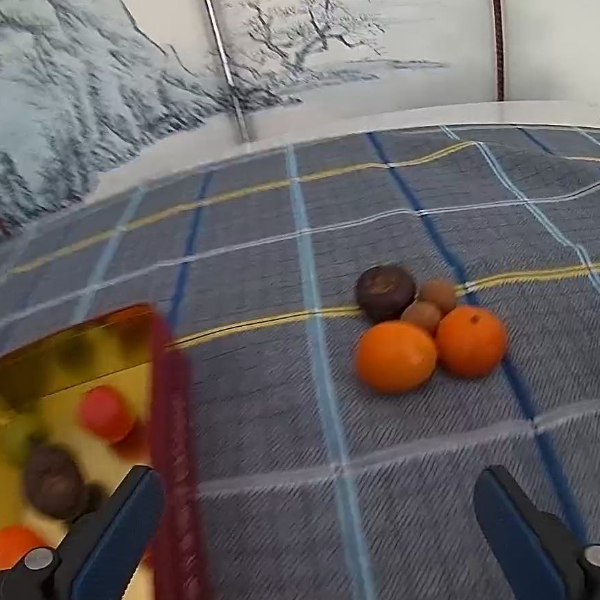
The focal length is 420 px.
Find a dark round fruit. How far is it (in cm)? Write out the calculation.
Location: (385, 292)
Endpoints: (354, 298), (418, 286)
Size in the image = sqrt((418 - 354)**2 + (298 - 286)**2) = 65 px
True size ~ 3.9 cm
Distance = focal length * true size / size in the image = 420 * 3.9 / 65 = 25.2 cm
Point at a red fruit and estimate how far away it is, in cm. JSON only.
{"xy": [105, 413], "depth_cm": 21.3}
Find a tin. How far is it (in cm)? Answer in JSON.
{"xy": [180, 478], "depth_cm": 18.2}
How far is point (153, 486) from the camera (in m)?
0.099
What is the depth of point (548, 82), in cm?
61.9
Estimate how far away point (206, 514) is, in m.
0.191
